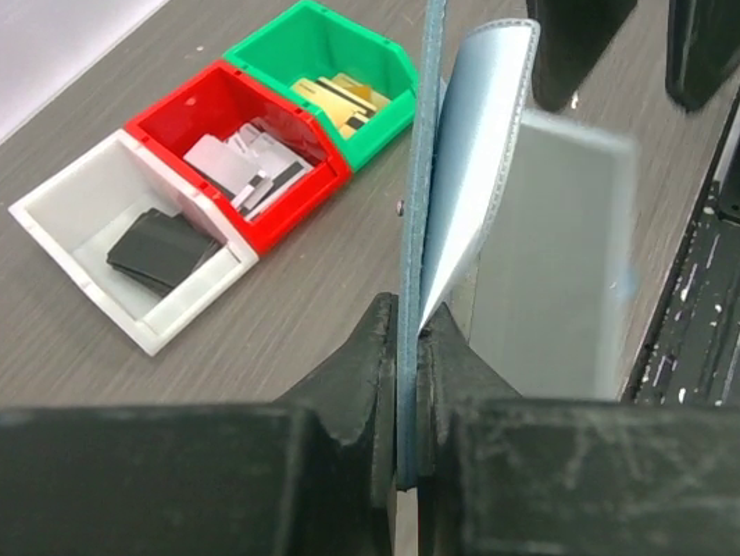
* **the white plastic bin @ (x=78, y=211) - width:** 11.8 centimeters
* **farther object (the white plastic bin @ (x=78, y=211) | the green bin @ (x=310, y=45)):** the green bin
